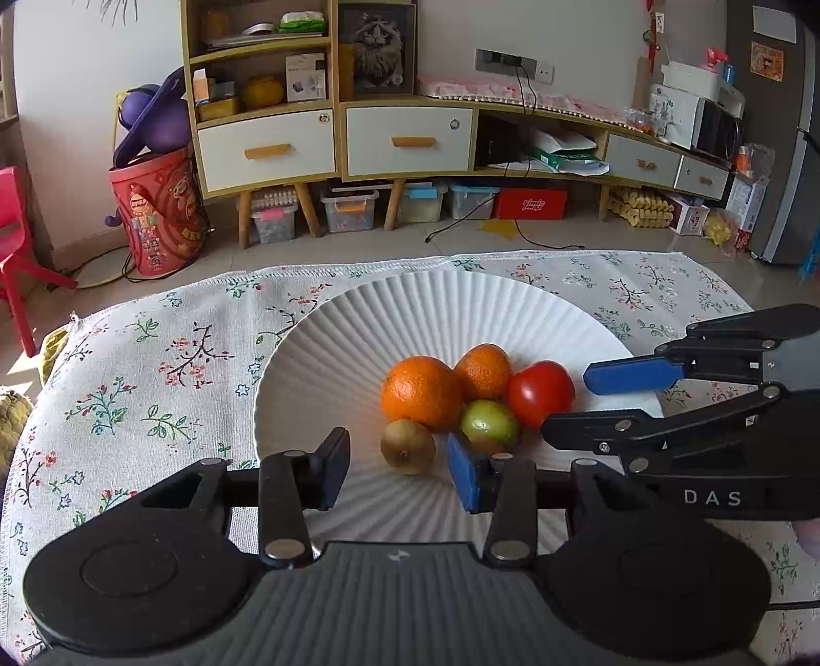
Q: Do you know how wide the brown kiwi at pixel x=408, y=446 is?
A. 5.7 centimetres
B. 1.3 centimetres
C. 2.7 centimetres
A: C.
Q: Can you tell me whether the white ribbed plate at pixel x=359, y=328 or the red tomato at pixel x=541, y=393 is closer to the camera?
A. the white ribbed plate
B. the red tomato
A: B.
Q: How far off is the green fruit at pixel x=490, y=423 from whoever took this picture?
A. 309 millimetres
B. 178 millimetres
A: B.
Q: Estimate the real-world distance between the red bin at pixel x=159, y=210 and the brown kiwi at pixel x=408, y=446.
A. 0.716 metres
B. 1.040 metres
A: B.
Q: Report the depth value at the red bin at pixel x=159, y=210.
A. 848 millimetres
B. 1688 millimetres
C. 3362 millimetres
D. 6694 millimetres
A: A.
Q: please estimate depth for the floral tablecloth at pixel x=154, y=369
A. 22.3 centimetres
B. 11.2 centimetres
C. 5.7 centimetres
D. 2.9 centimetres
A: A.
